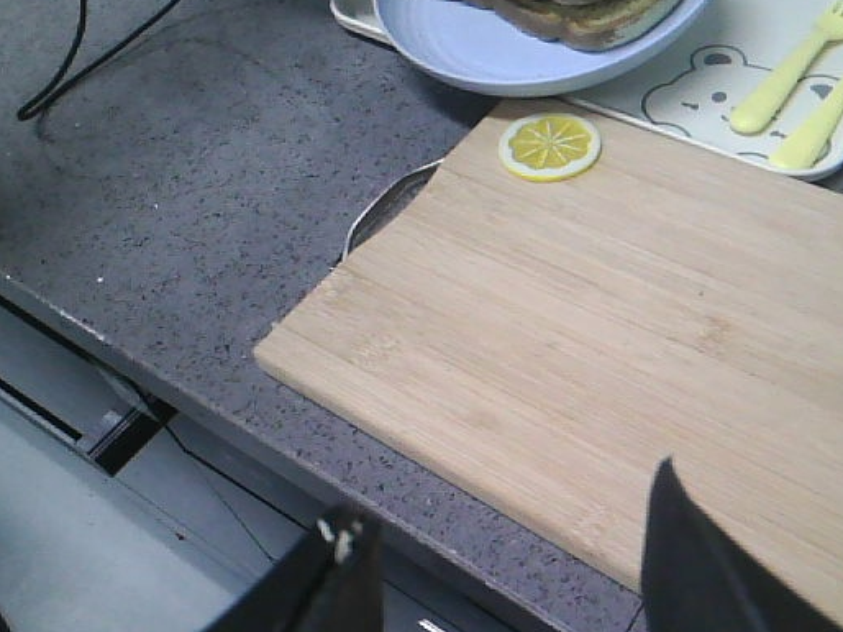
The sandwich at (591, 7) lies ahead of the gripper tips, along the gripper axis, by 17.0 in.
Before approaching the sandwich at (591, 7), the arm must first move 2.2 in right and 3.4 in up.
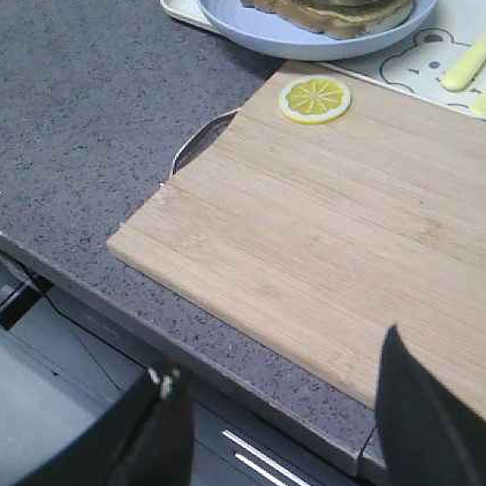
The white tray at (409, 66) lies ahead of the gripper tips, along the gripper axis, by 16.8 in.
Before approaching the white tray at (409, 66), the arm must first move 4.6 in right and 1.5 in up.
